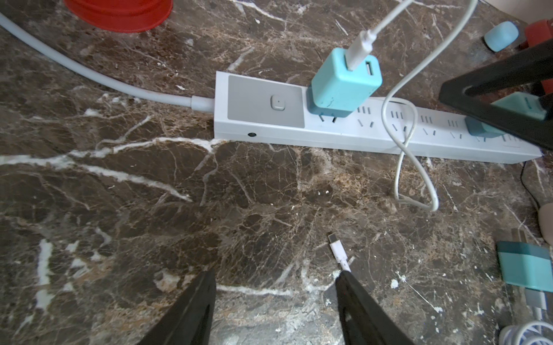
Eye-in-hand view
Someone behind the camera has a finger on the teal charger seen at (x=340, y=89). Should I tell them to slide it left or right to reach the power strip seen at (x=246, y=120)?
Left
To guide a person at the camera from the power strip seen at (x=246, y=120) to the teal charger seen at (x=340, y=89), do I say go right or left?
Right
